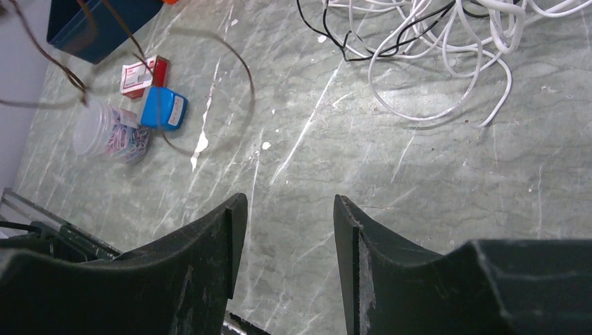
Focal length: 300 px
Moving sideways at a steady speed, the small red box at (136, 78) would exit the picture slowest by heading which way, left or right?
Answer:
right
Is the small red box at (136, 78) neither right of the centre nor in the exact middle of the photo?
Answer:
yes
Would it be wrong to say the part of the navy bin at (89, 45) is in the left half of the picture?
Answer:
no
